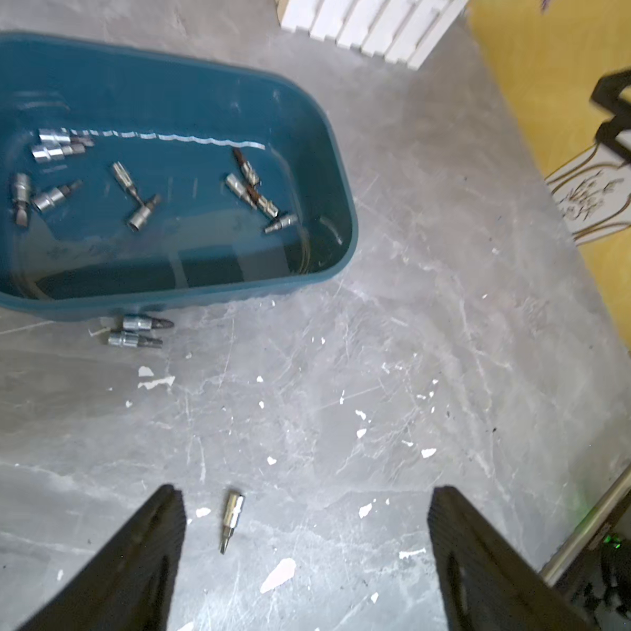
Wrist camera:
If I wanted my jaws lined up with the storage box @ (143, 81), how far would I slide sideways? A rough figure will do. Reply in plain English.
The arm's lateral step to align the jaws with the storage box is 114 millimeters left.
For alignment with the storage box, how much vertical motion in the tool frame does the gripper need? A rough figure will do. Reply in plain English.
In the wrist view, the vertical jog that puts the tool tip in line with the storage box is 109 millimeters up.
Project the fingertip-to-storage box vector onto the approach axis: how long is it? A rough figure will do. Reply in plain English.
The forward offset of the storage box from the gripper's fingertips along the tool axis is 232 millimeters.
